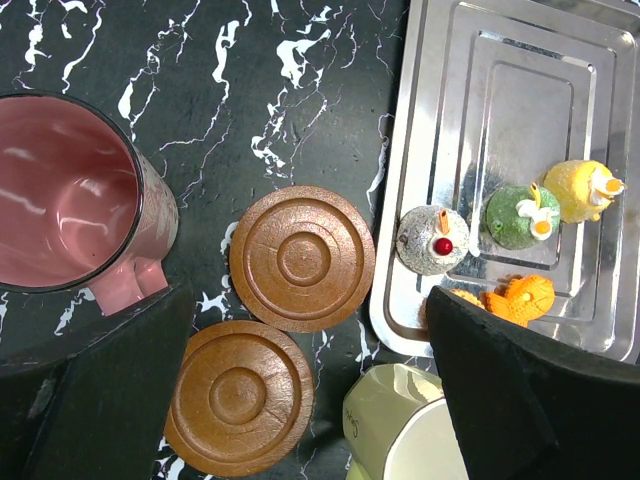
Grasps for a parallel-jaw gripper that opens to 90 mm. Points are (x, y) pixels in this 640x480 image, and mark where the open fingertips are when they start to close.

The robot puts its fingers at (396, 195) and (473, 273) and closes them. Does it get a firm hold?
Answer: Yes

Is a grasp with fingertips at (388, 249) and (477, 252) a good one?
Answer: Yes

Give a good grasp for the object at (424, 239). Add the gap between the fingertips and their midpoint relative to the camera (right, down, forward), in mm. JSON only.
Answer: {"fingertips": [[423, 193], [439, 285]], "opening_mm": 73, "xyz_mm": [93, -3, 307]}

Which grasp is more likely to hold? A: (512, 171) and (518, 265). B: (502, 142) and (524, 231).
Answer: A

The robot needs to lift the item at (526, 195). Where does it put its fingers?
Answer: [[507, 175], [523, 260]]

